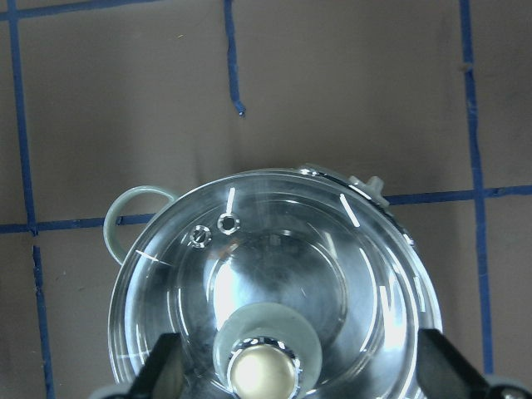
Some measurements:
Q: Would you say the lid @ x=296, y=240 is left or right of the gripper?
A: My answer: right.
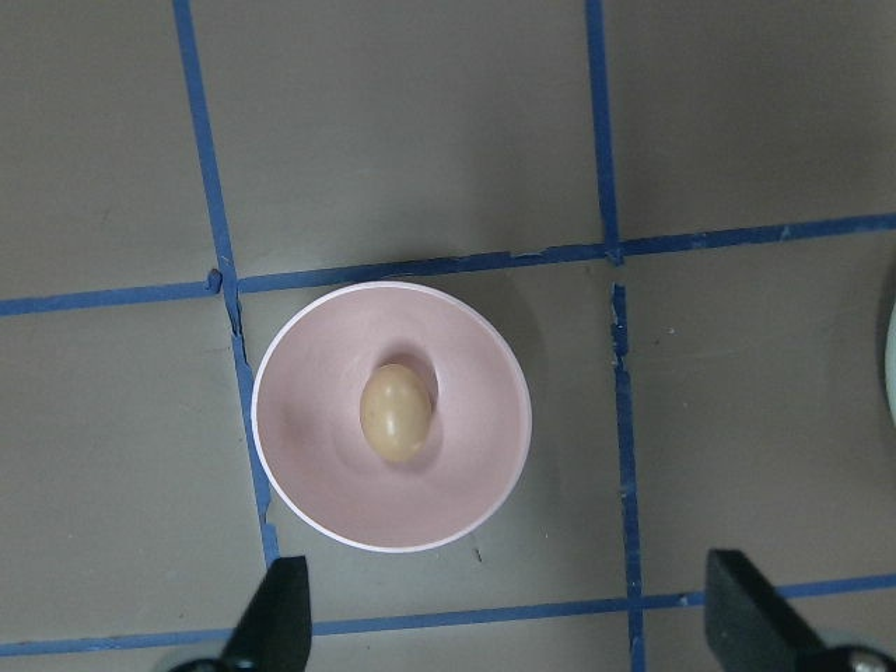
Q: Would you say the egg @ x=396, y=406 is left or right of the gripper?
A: My answer: left.
